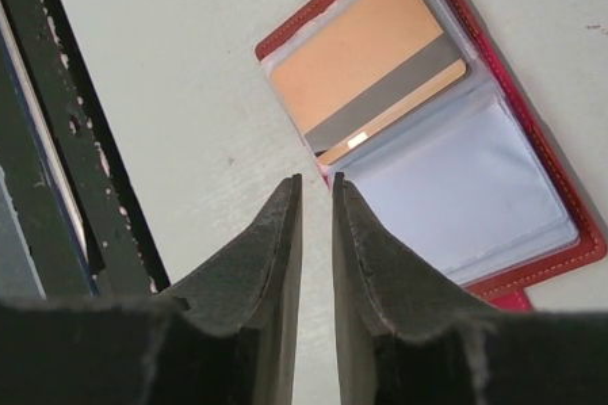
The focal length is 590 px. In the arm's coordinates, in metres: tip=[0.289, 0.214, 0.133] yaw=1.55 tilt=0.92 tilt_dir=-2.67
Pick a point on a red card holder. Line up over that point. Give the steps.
Red card holder: pixel (497, 287)
Spot straight below the gripper: (460, 139)
Gap right in the image ≈ 0.016 m
Gap up in the image ≈ -0.064 m
Image right, in the arm's axes = (cos(yaw), sin(yaw)) = (cos(1.55), sin(1.55)) = (0.021, 1.000)
Image up, in the arm's axes = (-sin(yaw), cos(yaw)) = (-1.000, 0.021)
Move = gap right * image right + gap up * image up = 0.016 * (0.021, 1.000) + (-0.064) * (-1.000, 0.021) = (0.064, 0.015) m
New position = tip + move = (0.289, 0.214) + (0.064, 0.015) = (0.353, 0.229) m
Distance to move = sqrt(0.064^2 + 0.015^2) = 0.066 m
Lined up before the move (within 0.02 m)? 0.066 >= 0.02, so no
